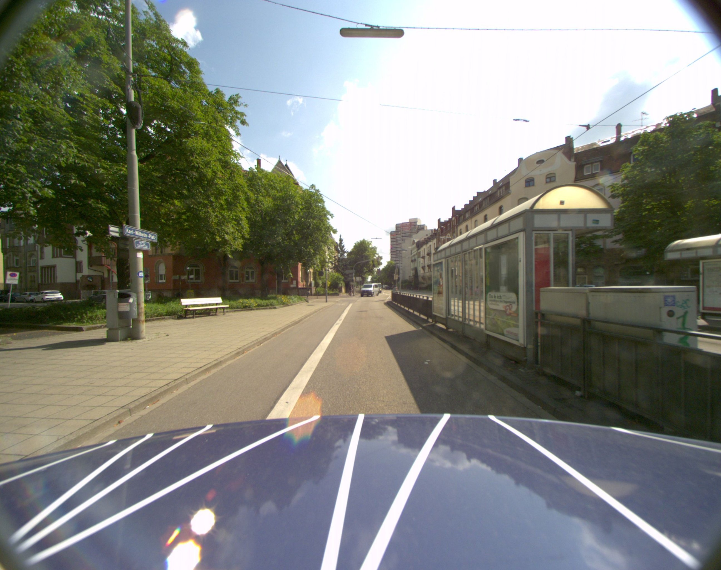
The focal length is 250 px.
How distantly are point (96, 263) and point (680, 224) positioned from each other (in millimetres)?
64720

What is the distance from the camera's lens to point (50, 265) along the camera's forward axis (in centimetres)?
3930

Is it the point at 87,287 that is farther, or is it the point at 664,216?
the point at 87,287

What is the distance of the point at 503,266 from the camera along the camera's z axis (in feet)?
15.1

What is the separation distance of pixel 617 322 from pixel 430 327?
6583mm

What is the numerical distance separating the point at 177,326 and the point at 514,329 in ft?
36.7

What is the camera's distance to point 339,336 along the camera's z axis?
851cm

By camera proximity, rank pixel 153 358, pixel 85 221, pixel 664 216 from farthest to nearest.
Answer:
pixel 664 216
pixel 85 221
pixel 153 358

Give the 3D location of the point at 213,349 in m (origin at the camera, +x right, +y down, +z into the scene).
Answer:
(-3.87, 1.60, 6.61)

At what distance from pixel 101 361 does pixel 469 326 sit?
8.24 metres

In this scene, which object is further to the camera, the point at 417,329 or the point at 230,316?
the point at 230,316

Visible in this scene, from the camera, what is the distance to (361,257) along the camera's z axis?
5812cm

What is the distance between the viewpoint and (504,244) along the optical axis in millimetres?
4527

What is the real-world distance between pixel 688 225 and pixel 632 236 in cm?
256

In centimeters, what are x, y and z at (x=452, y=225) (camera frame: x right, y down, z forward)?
(2237, -1535, 6226)

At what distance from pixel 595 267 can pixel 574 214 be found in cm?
3918

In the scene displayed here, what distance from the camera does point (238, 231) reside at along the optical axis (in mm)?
14788

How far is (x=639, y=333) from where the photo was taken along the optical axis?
246 centimetres

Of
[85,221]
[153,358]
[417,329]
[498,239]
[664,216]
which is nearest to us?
[498,239]

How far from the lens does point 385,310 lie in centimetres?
1645

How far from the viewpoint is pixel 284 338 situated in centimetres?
841

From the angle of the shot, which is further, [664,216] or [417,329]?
[664,216]

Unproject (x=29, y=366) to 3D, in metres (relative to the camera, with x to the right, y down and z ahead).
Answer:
(-6.52, 1.53, 4.97)
